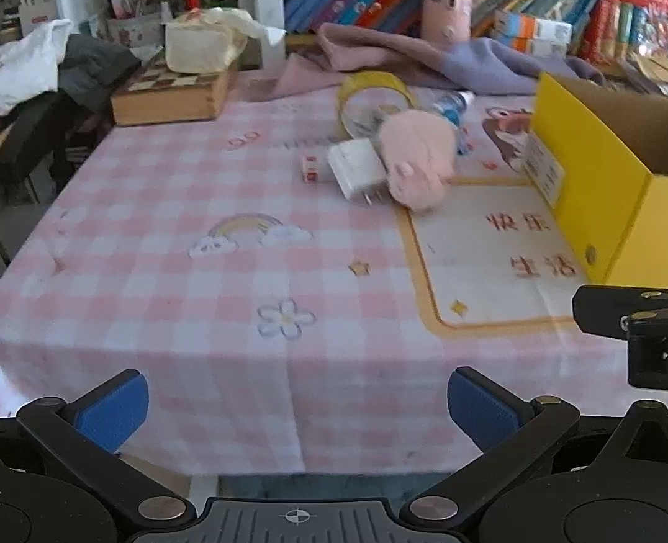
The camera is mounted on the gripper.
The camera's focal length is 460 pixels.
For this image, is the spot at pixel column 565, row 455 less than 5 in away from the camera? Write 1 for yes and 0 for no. 1
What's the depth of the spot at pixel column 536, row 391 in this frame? Approximately 325 mm
